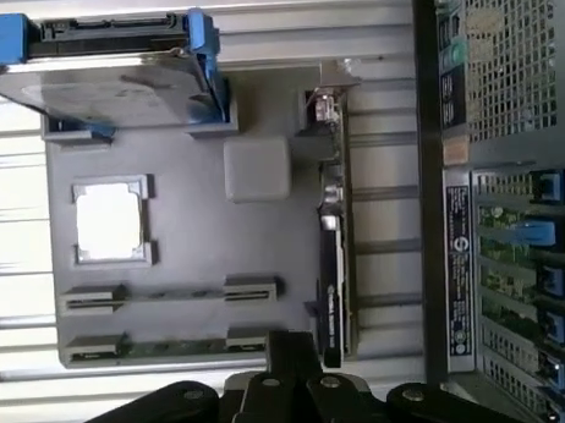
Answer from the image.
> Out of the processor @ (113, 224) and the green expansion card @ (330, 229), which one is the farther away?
The processor is farther.
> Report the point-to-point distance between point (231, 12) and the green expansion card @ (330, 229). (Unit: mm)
roughly 183 millimetres
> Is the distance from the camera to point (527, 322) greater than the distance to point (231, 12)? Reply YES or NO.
NO
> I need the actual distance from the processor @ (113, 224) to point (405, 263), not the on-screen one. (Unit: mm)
About 211 millimetres apart.
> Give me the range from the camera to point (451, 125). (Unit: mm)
It's roughly 323 millimetres from the lens.
